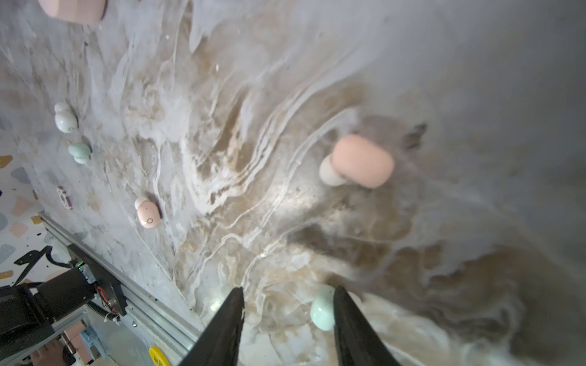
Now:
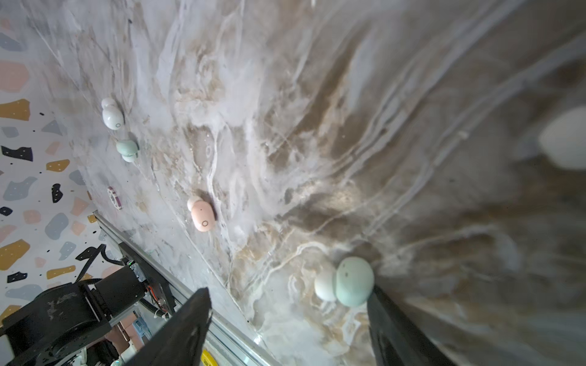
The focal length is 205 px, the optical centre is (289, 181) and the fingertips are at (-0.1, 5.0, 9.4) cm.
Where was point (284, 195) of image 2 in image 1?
[210, 197]
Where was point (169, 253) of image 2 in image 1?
[120, 252]
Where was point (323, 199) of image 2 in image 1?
[234, 200]
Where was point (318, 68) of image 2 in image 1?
[223, 110]
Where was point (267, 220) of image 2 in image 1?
[200, 217]
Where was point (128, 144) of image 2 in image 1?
[81, 147]
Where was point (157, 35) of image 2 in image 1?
[110, 61]
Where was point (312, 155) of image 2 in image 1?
[225, 168]
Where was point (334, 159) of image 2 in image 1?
[238, 172]
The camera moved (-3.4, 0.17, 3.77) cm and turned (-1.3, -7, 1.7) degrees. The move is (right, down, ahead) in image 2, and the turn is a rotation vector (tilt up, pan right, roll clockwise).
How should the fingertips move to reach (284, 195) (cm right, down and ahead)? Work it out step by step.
Same point in image 1: (210, 197)
Lens distortion: small
Without the rotation = (210, 197) rotated by (1.3, 7, -1.7) degrees = (238, 194)
Parallax in x = 238 − 284 = -46 px
Pixels from centre = 238 − 289 = -51 px
Depth = (focal length × move right − pixels from centre × move ahead) / parallax = (205 × (-3.4) − (-51) × 3.77) / (-46) = (-697 − (-192.27)) / (-46) = -504.73 / (-46) = 11.0 cm
Right of the camera = (x − centre x) × depth / focal length = (284 − 289) × 11.0 / 205 = -0.3 cm
Down from the camera = (y − centre y) × depth / focal length = (195 − 181) × 11.0 / 205 = 0.8 cm
From the fingertips = (right, down, depth) − fingertips = (-0.3, 0.8, 11.0) − (-0.1, 5.0, 9.4) = (-0.2, -4.2, 1.6) cm
If I closed now, would that point be between the fingertips? no
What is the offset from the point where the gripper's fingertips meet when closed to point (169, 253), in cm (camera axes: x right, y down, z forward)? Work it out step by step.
Same point in image 1: (120, 252)
Lens distortion: small
Without the rotation = (120, 252) rotated by (1.3, 7, -1.7) degrees = (161, 245)
Parallax in x = 161 − 169 = -8 px, too small to triangulate
Depth ≈ 26.7 cm
Right of the camera ≈ -15.6 cm
Down from the camera ≈ 8.8 cm
From the fingertips = (right, down, depth) − fingertips = (-15.6, 8.8, 26.7) − (-0.1, 5.0, 9.4) = (-15.5, 3.8, 17.3) cm
If I closed now, would that point be between the fingertips? no
